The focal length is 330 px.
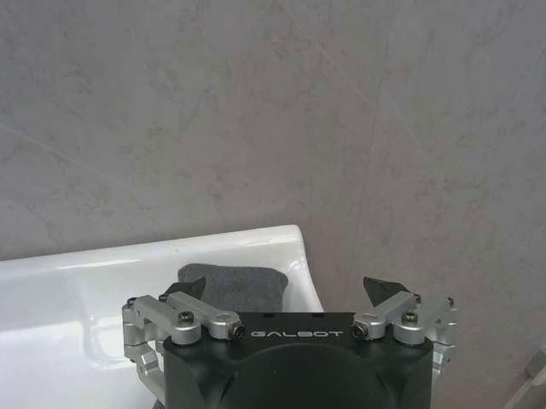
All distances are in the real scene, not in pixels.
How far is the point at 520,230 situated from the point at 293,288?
1.164 ft

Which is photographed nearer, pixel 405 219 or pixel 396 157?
pixel 396 157

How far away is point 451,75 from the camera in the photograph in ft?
1.012

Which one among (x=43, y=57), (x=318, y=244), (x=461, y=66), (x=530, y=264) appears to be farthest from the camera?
(x=530, y=264)

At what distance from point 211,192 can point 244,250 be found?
67mm

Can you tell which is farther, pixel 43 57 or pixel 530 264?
pixel 530 264

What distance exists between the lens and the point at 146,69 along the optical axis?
0.825 feet

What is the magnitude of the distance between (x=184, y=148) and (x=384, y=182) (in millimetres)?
212

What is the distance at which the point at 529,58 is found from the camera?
1.036ft

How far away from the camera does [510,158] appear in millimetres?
380

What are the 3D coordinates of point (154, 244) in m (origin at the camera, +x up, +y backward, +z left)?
(-0.038, -0.333, 0.114)

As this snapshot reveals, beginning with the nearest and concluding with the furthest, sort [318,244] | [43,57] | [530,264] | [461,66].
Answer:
[43,57]
[461,66]
[318,244]
[530,264]

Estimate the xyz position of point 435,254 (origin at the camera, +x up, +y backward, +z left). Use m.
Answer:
(-0.064, -0.446, -0.225)

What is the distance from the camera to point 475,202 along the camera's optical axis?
0.407m

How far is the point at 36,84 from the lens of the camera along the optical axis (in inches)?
9.53

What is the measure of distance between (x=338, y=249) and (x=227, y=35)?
10.33 inches

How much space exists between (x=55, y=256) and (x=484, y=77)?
17.55 inches

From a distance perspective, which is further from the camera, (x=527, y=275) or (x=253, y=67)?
(x=527, y=275)

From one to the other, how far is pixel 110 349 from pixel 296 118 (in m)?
0.269

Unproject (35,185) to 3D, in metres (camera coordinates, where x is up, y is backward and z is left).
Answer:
(0.018, -0.283, 0.200)

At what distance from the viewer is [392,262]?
17.15 inches

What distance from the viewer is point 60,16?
0.223 m

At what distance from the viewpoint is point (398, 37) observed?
0.278 m
